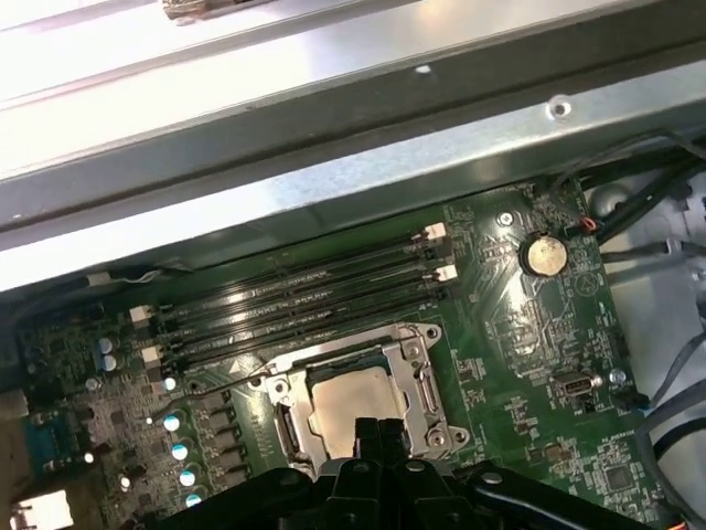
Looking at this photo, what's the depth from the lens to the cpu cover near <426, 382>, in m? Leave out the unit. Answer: 0.219
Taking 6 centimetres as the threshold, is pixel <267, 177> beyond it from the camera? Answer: Yes
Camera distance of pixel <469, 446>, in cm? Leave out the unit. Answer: 22.6
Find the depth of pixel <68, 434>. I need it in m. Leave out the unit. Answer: 0.224
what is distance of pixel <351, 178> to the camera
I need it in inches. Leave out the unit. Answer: 3.0
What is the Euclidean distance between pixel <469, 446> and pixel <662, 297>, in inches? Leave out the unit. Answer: 5.4
